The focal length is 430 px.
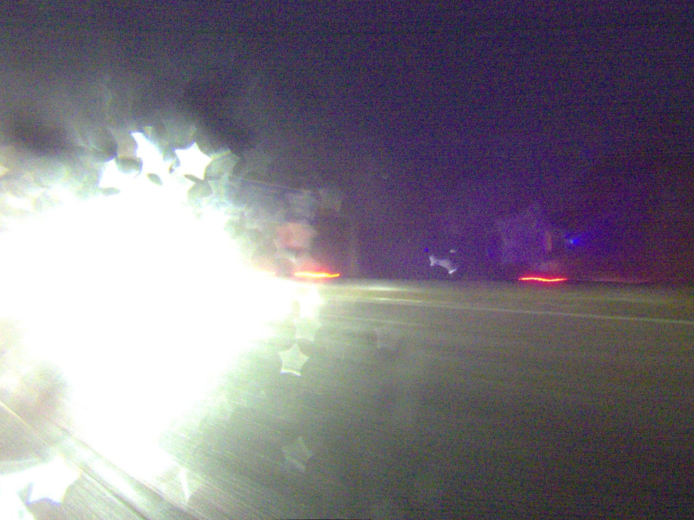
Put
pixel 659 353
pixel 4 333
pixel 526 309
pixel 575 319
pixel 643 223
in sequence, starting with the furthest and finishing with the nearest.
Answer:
pixel 643 223
pixel 526 309
pixel 575 319
pixel 4 333
pixel 659 353

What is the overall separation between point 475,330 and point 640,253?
32.1 m

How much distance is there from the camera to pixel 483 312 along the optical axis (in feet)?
41.2

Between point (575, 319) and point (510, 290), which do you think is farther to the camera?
point (510, 290)

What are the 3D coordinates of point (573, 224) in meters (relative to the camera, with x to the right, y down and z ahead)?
(32.88, -5.06, 64.68)

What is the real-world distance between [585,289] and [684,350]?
5474mm

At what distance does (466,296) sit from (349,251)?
117ft

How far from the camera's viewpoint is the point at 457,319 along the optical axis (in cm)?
1108

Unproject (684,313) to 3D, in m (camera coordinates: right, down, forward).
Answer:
(8.22, 1.27, 10.99)

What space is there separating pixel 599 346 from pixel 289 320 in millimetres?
6791

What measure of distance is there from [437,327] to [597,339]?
301 centimetres

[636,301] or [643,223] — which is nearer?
[636,301]

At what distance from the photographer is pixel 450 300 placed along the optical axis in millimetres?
14761

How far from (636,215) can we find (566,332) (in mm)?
31701

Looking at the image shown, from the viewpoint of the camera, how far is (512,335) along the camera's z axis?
877 cm

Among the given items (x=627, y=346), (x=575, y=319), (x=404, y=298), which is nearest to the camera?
(x=627, y=346)

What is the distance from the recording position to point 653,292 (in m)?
11.6

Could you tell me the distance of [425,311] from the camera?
12.8 m

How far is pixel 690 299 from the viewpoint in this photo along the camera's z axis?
11.0 m

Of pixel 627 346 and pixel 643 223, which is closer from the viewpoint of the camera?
pixel 627 346

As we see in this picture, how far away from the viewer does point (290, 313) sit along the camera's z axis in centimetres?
1261

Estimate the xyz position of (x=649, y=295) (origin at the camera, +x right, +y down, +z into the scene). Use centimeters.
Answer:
(781, 89, 1159)

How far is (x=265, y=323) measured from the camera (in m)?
10.8
